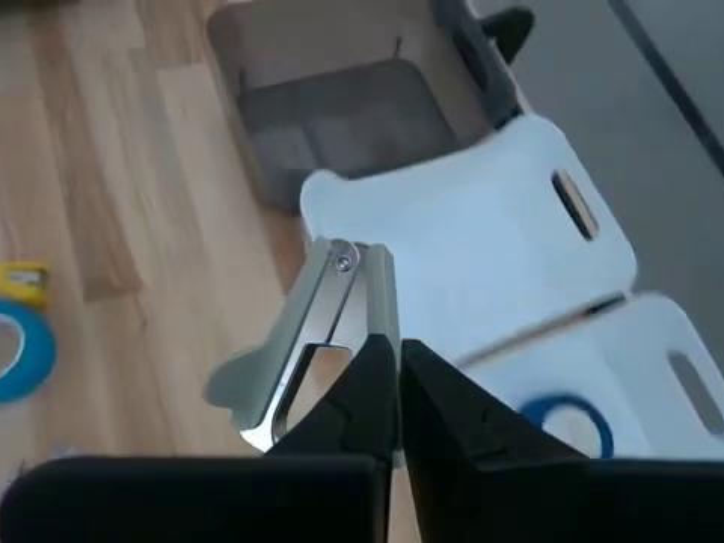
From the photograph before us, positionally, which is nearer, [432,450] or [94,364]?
[432,450]

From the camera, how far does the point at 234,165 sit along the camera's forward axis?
1.256 feet

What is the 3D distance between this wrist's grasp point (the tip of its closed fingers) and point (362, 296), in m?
0.02

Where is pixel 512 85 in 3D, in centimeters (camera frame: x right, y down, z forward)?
(11.1, -13.7, 36.4)

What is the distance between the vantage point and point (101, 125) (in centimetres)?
37.4

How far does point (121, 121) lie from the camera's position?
0.38 meters

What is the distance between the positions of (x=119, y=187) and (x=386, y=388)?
13.63 inches

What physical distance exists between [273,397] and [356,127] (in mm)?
332

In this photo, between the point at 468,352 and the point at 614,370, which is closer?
the point at 468,352

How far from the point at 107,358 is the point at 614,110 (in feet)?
5.78

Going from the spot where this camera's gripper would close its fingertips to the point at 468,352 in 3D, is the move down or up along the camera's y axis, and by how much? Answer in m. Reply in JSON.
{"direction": "down", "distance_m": 0.027}

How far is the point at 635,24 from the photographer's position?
182.6cm

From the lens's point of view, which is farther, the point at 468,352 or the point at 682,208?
the point at 682,208

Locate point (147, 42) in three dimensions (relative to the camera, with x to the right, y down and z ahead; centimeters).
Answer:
(-18.1, -19.3, 40.8)

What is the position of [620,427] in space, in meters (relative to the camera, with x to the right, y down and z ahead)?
(0.188, 0.113, 0.358)

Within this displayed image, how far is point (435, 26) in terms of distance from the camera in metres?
0.41

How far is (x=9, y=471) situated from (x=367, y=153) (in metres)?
0.33

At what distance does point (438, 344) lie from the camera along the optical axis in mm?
359

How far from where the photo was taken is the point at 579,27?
5.812 ft

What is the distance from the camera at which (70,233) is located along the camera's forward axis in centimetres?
34.2

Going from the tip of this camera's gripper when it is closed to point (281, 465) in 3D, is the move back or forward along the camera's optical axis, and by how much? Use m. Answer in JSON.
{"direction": "back", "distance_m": 0.075}

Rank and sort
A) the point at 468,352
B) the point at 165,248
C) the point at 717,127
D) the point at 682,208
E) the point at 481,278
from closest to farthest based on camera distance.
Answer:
the point at 468,352, the point at 165,248, the point at 481,278, the point at 682,208, the point at 717,127

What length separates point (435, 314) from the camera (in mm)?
366

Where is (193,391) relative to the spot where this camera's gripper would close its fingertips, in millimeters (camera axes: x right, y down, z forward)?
(-119, 60, 212)

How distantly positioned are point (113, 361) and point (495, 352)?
0.806 ft

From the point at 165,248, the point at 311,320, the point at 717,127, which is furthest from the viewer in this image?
the point at 717,127

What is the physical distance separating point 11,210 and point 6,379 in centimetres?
12.8
